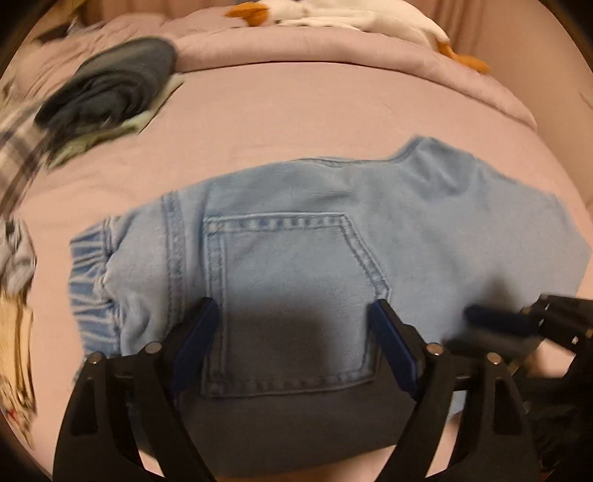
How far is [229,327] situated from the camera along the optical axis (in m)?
0.101

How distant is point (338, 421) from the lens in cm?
8.4

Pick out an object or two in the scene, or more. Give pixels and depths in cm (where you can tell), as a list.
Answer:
- rolled pink duvet [333, 48]: 31.7 cm
- white stuffed goose [352, 18]
- plaid fabric [14, 156]

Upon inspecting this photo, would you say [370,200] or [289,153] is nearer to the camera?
[370,200]

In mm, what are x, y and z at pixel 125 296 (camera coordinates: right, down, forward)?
(-85, 27, 86)

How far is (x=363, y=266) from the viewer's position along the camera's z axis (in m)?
0.122

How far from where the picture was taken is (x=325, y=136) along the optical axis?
19.7cm

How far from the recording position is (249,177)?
124mm

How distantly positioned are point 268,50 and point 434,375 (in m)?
0.478

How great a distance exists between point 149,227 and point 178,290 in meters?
0.036

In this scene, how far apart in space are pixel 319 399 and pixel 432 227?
5.09 inches

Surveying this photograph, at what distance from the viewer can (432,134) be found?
0.226 m

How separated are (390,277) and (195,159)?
177 mm

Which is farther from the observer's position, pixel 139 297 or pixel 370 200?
pixel 370 200

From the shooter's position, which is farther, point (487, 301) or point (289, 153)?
point (289, 153)

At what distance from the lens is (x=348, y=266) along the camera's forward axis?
4.77 inches

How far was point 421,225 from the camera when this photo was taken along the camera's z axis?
0.138 meters

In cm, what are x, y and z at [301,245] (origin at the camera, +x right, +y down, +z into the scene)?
(0.2, 0.2, 12.2)
